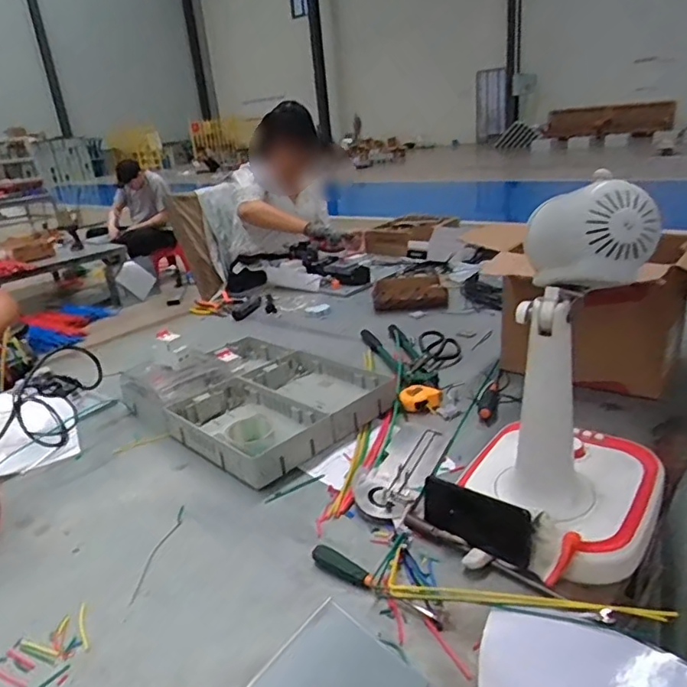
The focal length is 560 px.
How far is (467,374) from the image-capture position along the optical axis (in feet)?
3.909

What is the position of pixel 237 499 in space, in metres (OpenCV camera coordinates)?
(-0.168, 0.247, 0.882)

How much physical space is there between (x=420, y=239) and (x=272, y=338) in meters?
0.731

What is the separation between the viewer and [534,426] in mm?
768

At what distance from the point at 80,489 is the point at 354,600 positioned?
20.45 inches

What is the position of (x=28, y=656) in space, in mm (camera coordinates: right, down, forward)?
(-371, 368, 656)

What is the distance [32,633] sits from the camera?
68.3 centimetres

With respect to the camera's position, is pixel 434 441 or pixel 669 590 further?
pixel 669 590

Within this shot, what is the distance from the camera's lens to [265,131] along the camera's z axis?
2.008m

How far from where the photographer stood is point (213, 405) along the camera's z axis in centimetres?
113.1

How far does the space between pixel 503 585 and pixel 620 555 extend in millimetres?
150

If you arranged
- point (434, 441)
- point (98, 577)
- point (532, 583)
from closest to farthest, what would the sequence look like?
point (532, 583)
point (98, 577)
point (434, 441)

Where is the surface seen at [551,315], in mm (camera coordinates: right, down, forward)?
(248, -33, 662)

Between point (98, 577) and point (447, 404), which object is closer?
point (98, 577)

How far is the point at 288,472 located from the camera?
0.942 meters

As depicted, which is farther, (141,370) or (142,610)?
(141,370)

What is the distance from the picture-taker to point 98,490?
3.018 feet

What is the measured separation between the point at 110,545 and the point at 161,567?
0.344ft

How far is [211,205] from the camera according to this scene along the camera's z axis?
92.76 inches

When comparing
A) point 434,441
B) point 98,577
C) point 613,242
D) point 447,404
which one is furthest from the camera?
point 447,404

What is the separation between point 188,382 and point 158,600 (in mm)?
520

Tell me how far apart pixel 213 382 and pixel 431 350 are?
1.645 feet

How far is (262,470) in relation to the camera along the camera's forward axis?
901 mm
